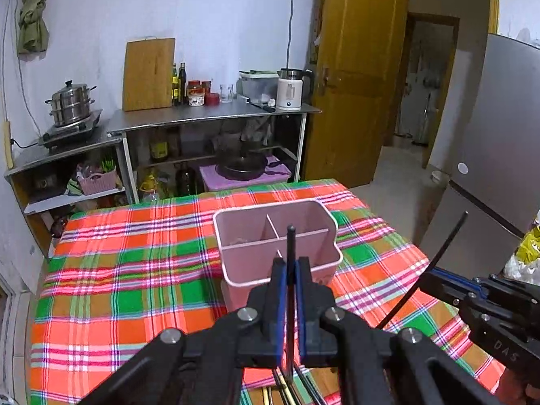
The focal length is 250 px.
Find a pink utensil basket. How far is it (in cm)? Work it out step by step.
Position in the image: (251, 233)
Opposite edges: (221, 261), (335, 240)
Size in the image = √((335 − 221)² + (261 − 240)²) = 116 px
True size ≈ 14.9 cm
Depth = focal length × true size ÷ size in the image = 250 × 14.9 ÷ 116 = 32.1 cm
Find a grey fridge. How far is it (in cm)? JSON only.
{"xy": [495, 197], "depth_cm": 81.2}
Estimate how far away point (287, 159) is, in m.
1.667
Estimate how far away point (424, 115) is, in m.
3.474
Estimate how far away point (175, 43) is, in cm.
117.6
